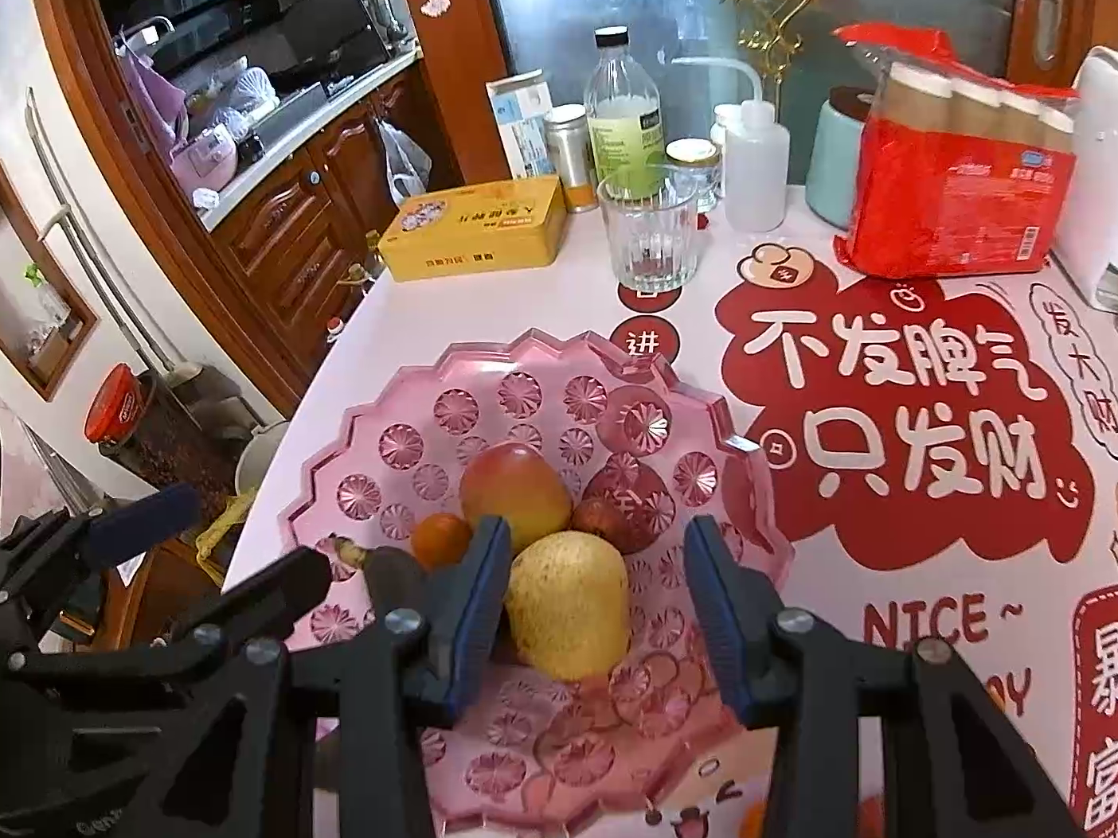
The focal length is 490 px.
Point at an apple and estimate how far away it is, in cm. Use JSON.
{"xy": [508, 483], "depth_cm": 24.6}
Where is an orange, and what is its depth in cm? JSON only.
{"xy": [442, 536], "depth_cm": 26.0}
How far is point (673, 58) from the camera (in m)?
0.44
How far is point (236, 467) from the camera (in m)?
1.10
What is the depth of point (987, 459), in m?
0.27
